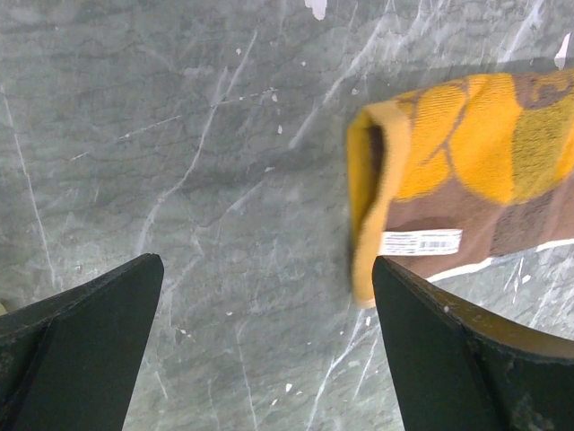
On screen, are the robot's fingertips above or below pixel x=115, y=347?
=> The robot's fingertips appear above pixel x=115, y=347 in the 2D image.
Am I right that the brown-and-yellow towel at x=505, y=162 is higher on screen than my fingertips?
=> Yes.
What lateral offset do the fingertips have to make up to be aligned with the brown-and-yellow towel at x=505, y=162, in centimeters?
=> It comes to 15.2 centimeters right.
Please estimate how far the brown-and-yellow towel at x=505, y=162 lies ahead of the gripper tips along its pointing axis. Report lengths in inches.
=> Something like 4.3 inches.
